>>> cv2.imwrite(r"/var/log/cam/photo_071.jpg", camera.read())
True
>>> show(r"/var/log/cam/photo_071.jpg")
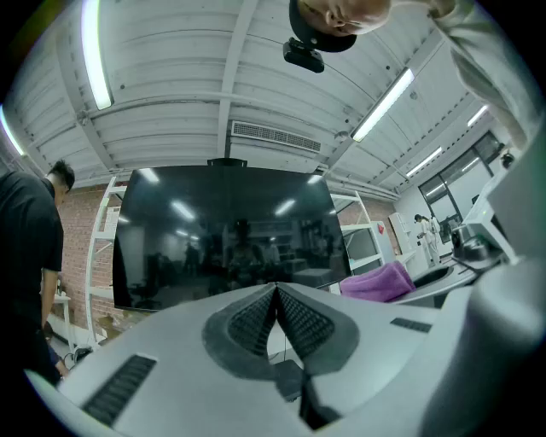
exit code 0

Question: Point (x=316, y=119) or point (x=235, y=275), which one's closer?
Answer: Going with point (x=235, y=275).

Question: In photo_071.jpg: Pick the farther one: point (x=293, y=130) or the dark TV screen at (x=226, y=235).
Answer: My answer is point (x=293, y=130).

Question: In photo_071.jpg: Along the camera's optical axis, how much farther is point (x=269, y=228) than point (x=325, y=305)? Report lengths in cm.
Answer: Depth difference is 55.3 centimeters.

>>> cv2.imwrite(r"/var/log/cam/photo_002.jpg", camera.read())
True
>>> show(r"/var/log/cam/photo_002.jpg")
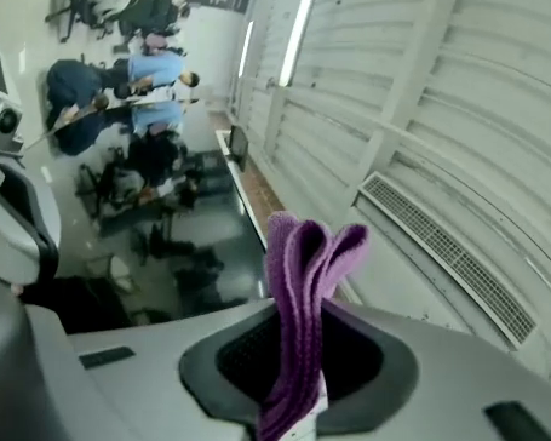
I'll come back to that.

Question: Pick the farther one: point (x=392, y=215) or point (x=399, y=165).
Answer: Point (x=399, y=165), by depth.

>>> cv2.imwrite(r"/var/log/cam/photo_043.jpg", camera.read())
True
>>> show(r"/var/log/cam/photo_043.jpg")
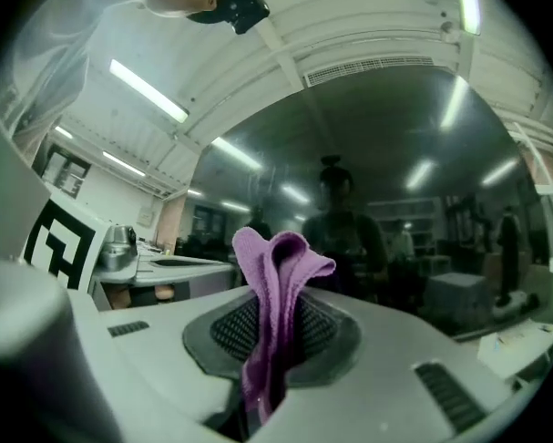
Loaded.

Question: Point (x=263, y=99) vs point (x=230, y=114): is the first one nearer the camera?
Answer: Yes

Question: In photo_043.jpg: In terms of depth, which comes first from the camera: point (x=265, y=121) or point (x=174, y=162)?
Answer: Closer: point (x=265, y=121)

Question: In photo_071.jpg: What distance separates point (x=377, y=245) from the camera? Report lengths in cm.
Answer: Roughly 138.5 centimeters.

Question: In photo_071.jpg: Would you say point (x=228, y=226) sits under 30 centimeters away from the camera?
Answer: No

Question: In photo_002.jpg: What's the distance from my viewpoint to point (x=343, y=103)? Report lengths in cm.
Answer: Roughly 141.0 centimeters.

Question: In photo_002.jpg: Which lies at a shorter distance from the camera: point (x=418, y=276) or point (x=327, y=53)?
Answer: That's point (x=418, y=276).

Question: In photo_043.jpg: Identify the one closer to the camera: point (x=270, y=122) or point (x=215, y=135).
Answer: Should be point (x=270, y=122).

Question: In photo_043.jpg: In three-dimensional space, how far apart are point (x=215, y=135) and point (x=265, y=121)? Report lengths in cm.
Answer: The distance is about 205.6 centimeters.

